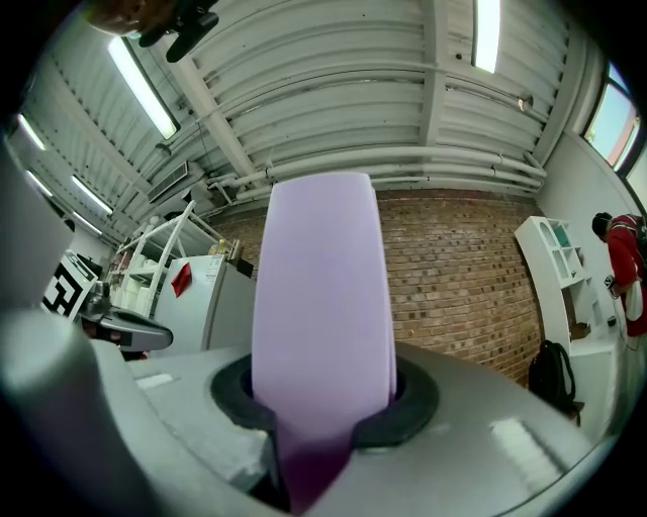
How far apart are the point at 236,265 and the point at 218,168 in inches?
68.42

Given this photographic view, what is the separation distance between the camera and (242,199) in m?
1.62

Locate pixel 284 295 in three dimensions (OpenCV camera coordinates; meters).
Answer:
(-0.018, 0.018, 0.067)

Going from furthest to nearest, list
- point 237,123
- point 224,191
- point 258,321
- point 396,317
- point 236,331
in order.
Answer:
1. point 224,191
2. point 237,123
3. point 396,317
4. point 236,331
5. point 258,321

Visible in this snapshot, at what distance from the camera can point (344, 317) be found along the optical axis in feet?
0.20

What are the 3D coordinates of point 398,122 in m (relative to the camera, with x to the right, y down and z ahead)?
(0.769, -1.354, 1.160)

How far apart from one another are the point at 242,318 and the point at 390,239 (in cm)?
121.6

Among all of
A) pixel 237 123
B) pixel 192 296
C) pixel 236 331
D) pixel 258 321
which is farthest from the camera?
pixel 237 123

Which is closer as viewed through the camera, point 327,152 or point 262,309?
point 262,309

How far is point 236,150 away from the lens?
1.36m

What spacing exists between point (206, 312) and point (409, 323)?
3.795 ft

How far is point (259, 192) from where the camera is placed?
1.53m

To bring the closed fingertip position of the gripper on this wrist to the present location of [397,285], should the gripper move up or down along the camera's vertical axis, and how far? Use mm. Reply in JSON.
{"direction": "down", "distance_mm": 161}

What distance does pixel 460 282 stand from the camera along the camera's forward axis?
2.977 feet

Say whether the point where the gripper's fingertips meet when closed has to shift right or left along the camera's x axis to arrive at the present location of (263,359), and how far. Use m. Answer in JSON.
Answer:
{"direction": "left", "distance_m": 0.021}

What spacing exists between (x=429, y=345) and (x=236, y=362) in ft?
3.79

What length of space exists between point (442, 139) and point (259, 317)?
6.977 feet

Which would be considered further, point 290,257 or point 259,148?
point 259,148

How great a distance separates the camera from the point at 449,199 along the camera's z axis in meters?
1.27

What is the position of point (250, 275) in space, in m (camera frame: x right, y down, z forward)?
(-0.468, 0.126, 0.920)

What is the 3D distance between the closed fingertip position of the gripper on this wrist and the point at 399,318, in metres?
1.03

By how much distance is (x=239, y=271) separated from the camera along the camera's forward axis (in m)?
0.84

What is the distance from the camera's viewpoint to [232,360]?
2.41 inches

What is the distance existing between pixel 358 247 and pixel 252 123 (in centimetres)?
197.9

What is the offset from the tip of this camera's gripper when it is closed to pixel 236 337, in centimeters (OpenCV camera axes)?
(-46.2, 39.1, 59.3)

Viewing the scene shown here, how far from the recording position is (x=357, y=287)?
66 mm

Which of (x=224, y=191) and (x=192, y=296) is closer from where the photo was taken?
(x=192, y=296)
